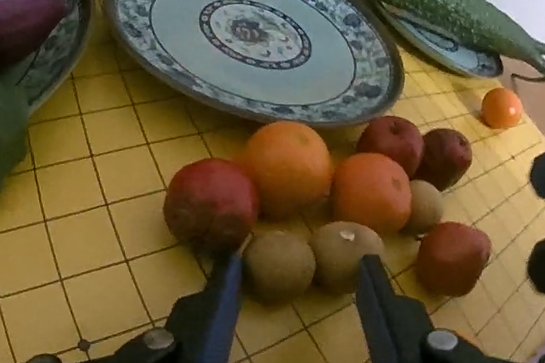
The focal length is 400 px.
If the small orange at x=500, y=108 were stacked directly on top of the red apple, which way would the small orange at x=500, y=108 have to shift sideways in the image: right or left?
Left.
Stitching this image onto the left end of a panorama, would the small orange at x=500, y=108 sit nearer the stitch line than the far edge?
Yes.
